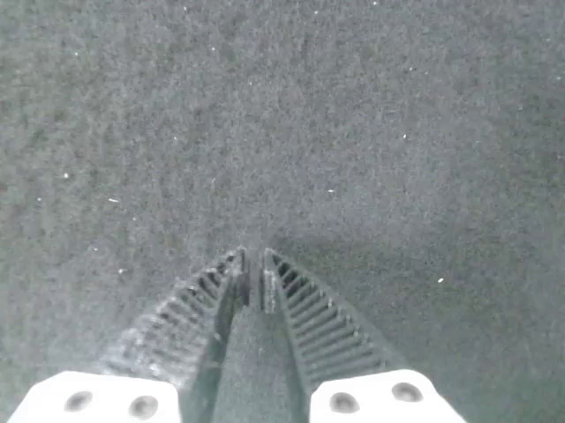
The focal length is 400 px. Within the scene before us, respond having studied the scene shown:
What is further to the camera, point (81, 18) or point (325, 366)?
point (81, 18)

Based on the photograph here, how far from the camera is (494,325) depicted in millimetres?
129

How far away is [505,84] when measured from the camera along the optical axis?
134 mm

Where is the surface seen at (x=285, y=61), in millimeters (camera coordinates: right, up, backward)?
(3, 49, -135)

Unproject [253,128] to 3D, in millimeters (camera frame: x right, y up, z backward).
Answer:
(-8, 26, -133)

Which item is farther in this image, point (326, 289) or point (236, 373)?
point (236, 373)

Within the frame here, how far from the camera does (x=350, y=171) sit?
0.133m

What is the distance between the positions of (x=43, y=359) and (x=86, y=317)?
19 mm

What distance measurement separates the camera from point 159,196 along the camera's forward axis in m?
0.132

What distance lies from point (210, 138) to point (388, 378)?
0.089 m

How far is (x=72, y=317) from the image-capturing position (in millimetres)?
130

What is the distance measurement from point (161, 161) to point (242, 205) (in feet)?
0.100

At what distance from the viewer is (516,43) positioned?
0.444 feet

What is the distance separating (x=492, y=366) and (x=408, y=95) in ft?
0.301

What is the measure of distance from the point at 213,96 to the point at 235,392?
9.8 centimetres

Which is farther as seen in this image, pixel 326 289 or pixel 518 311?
pixel 518 311

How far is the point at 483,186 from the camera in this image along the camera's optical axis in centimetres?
13.2

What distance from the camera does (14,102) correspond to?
0.135m

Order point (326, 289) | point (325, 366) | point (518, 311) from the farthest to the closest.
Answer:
1. point (518, 311)
2. point (326, 289)
3. point (325, 366)

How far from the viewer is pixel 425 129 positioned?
5.24 inches

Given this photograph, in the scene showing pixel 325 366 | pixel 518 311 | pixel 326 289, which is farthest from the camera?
pixel 518 311

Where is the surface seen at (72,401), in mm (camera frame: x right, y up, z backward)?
(-39, -37, -76)

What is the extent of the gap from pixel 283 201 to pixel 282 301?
0.037 meters
